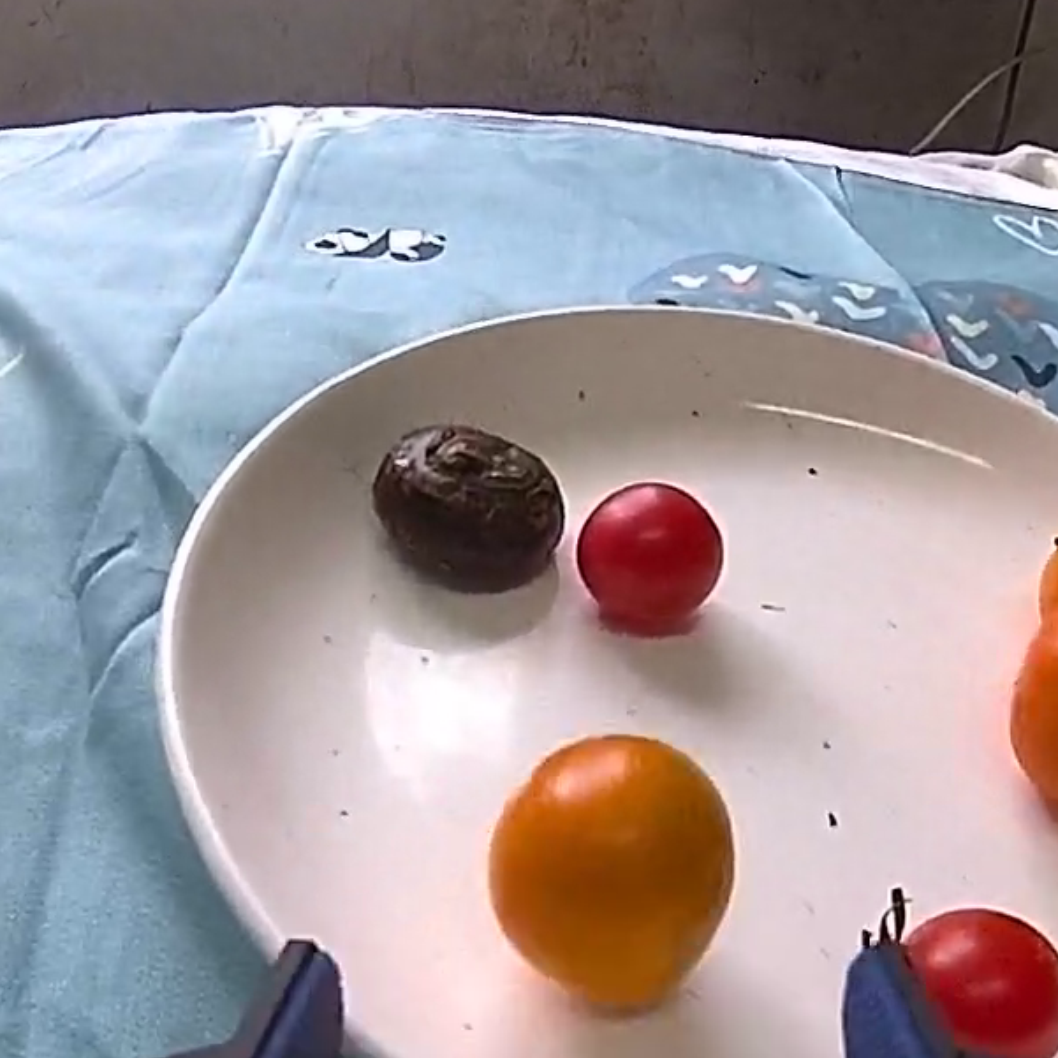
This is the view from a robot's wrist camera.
I'd like to know the width of the dark brown fruit at (465, 506). Reply in plain English.
Around 4.2 centimeters across.
So how far away from us is the white plate in this picture? Reply in plain English.
About 20.8 centimeters.
